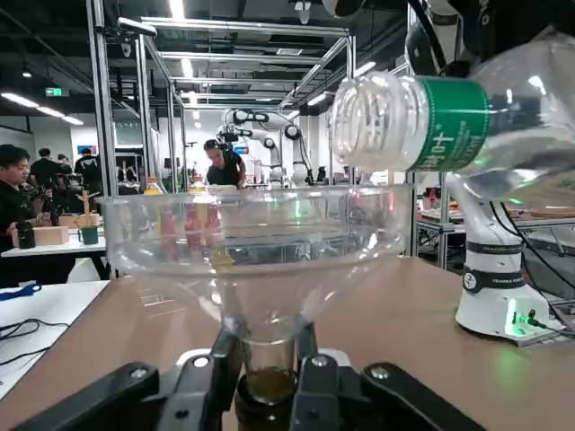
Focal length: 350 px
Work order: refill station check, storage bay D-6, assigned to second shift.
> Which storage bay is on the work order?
D-6
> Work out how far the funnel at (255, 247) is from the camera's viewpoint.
The depth is 10.2 cm.
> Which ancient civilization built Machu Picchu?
The Inca.
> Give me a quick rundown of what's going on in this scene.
A black gripper in the foreground is holding something dark below a clear funnel, and a clear bottle with a green label is tilted over it from the right. White robot arms stand on the right and further back, among metal frames. Several people in dark clothes are in the background of what looks like a lab or workshop.
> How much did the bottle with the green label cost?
Can't tell from the photo.
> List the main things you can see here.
A clear funnel, a bottle with a green label, black gripper fingers, white robot arms, metal frames, tables and several people.
